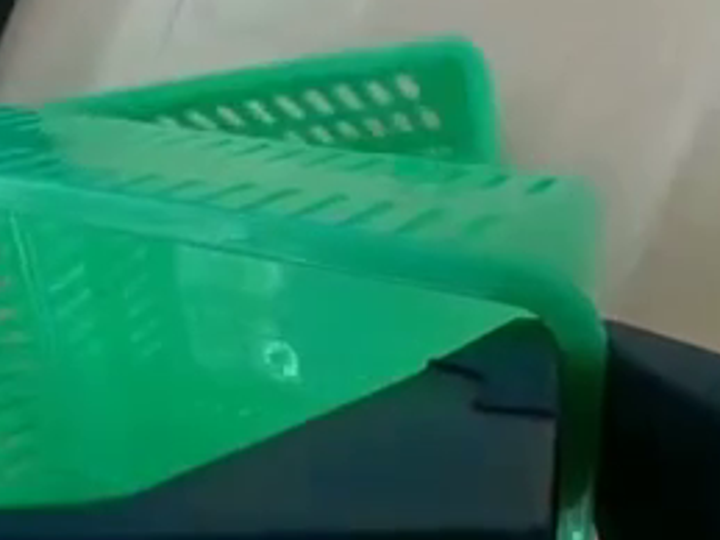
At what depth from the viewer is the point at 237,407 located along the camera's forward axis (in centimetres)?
19.5

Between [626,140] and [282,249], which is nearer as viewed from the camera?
[282,249]

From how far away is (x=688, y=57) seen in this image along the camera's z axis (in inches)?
9.52

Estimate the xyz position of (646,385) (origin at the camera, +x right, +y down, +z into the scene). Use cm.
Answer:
(2.6, 1.1, 8.0)

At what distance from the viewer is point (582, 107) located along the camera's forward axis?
24.9cm

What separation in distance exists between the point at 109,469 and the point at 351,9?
0.142m

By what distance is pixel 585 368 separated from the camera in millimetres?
88

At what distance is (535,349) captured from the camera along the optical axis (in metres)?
0.086

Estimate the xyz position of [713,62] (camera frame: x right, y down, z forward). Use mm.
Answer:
(100, -58, 240)

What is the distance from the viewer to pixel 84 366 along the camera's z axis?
20.0 cm

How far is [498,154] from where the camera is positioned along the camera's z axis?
253mm

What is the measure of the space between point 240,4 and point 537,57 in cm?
9.0

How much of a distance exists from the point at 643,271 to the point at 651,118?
43mm

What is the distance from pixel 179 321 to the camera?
7.61 inches

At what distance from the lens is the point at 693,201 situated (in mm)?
241

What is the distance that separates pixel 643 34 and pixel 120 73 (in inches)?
6.11

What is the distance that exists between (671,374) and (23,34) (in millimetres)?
258

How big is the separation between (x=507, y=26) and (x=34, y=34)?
0.471ft

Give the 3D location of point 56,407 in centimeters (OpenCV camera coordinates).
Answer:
(-6.2, 2.9, 20.2)
